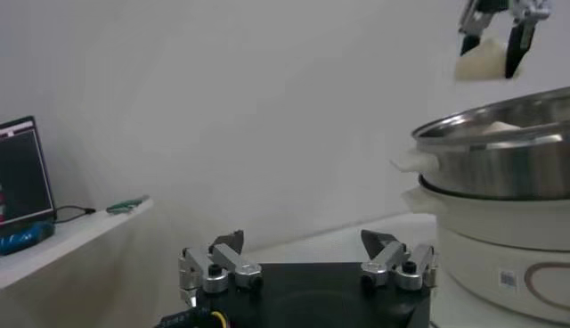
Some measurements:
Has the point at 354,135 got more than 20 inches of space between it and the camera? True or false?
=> True
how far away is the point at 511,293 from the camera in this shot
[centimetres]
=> 32.5 centimetres
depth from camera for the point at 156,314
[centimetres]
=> 80.3 centimetres
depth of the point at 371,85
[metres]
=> 0.673 metres
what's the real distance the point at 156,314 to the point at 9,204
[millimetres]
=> 445 millimetres
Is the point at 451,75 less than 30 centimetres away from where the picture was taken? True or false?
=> False
